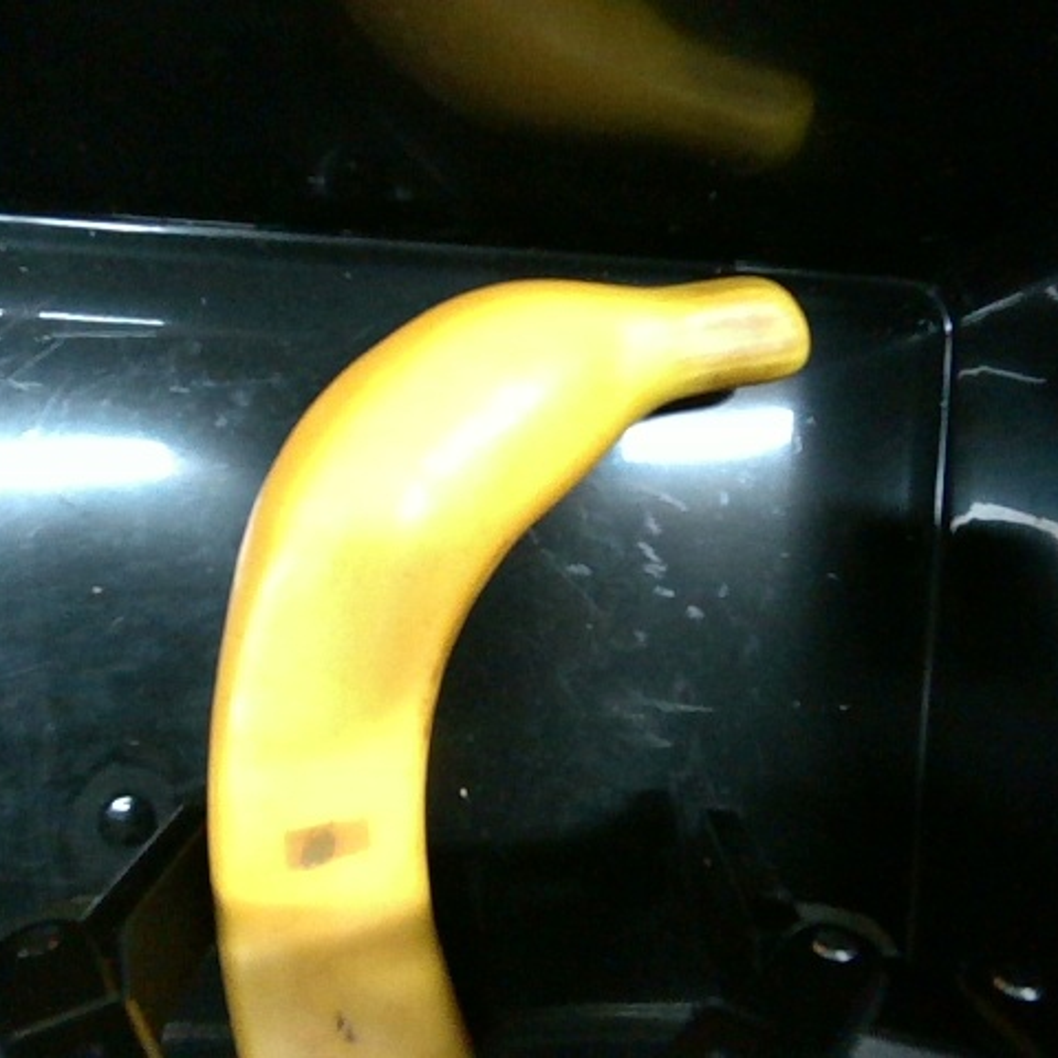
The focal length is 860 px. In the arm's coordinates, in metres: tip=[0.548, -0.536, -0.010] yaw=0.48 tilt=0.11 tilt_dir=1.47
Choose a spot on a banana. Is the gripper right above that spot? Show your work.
Banana: at (457, 430)
Where the gripper would land: (462, 861)
Gap right in the picture ≈ 0.000 m
Gap up in the picture ≈ 0.079 m
Picture right, in the arm's axes = (cos(yaw), sin(yaw)) = (cos(0.48), sin(0.48)) = (0.887, 0.462)
Picture up, in the arm's axes = (-sin(yaw), cos(yaw)) = (-0.462, 0.887)
Move = gap right × picture right + gap up × picture up = 0.000 × (0.887, 0.462) + 0.079 × (-0.462, 0.887) = (-0.036, 0.070) m
Target = tip + move = (0.548, -0.536) + (-0.036, 0.070) = (0.512, -0.466) m
Length of the move = √((-0.036)² + 0.070²) = 0.079 m
Lined up (within 0.02 m)? 0.079 ≥ 0.02, so no
